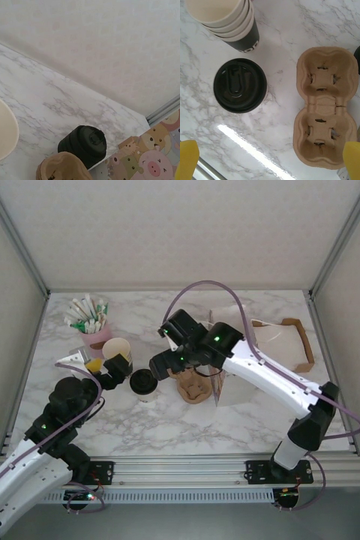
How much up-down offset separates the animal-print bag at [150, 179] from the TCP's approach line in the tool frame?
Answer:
0.228 m down.
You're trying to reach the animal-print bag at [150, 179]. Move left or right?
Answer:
Right.
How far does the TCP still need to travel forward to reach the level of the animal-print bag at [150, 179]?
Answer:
0.189 m.
